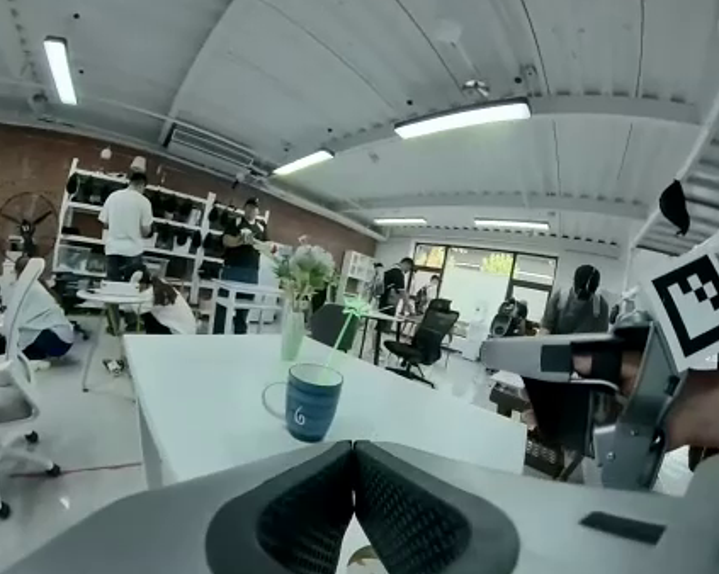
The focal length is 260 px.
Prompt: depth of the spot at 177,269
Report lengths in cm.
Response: 415.0

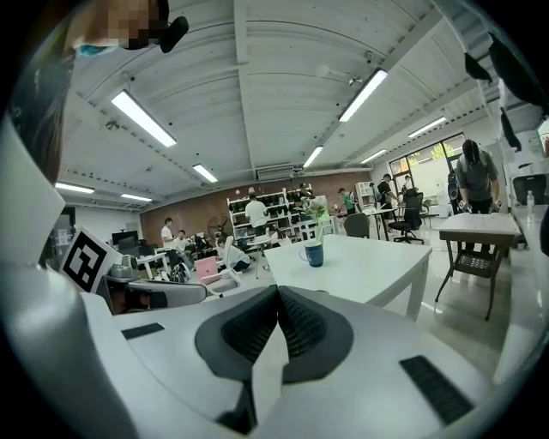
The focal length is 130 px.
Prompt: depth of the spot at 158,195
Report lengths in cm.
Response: 464.5

